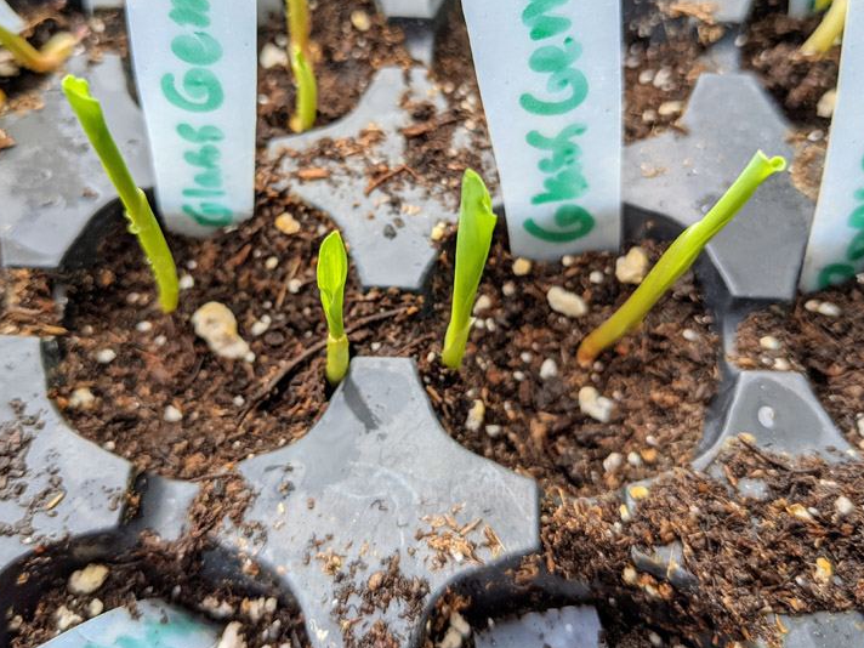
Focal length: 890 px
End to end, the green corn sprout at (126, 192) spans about 0.04 m.
